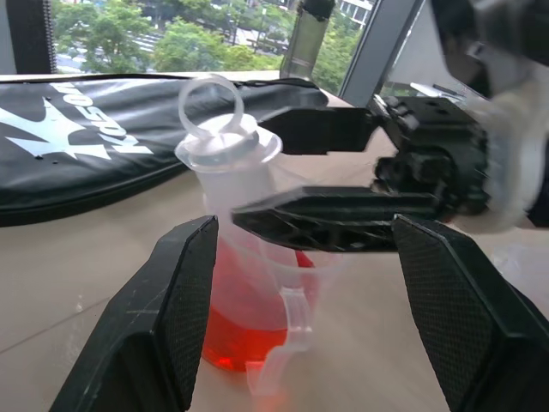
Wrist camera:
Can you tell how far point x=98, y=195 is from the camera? about 0.269 metres
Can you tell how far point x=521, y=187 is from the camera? about 0.134 metres
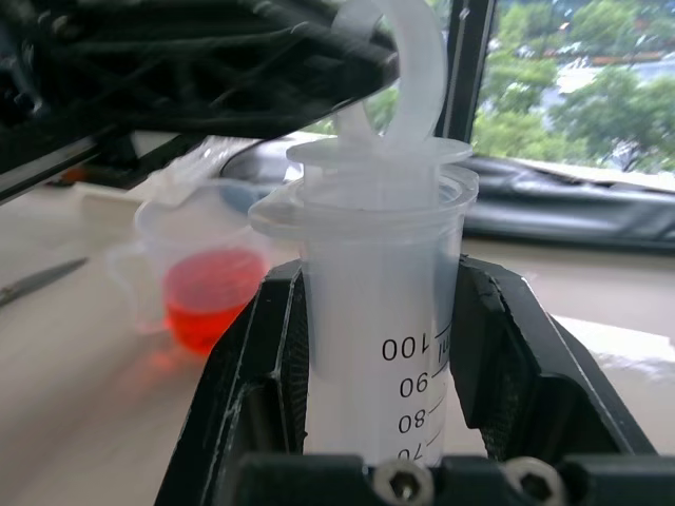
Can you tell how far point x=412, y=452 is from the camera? about 0.100 metres
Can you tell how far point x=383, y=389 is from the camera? about 0.091 metres
